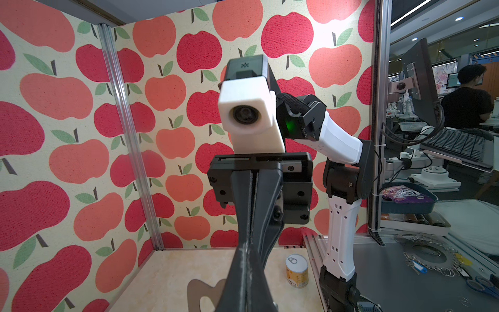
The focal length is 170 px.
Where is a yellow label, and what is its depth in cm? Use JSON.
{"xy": [296, 271], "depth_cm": 57.3}
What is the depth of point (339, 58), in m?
0.65
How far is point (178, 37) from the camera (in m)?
0.70
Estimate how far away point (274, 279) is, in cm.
63.0
